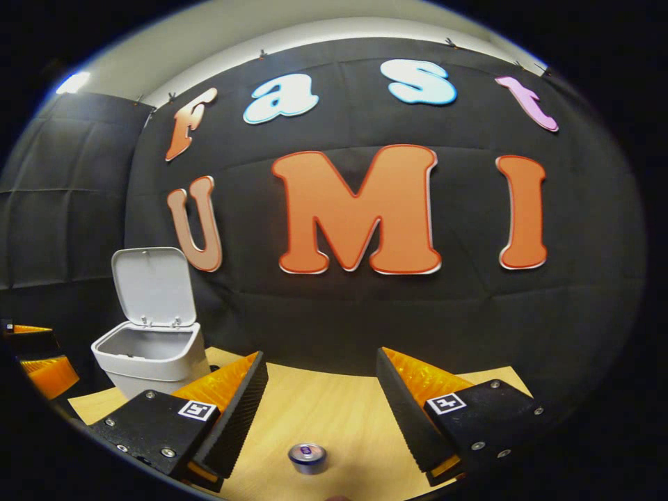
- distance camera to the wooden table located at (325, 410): 0.40 m
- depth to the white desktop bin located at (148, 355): 0.33 m
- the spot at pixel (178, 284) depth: 0.36 m
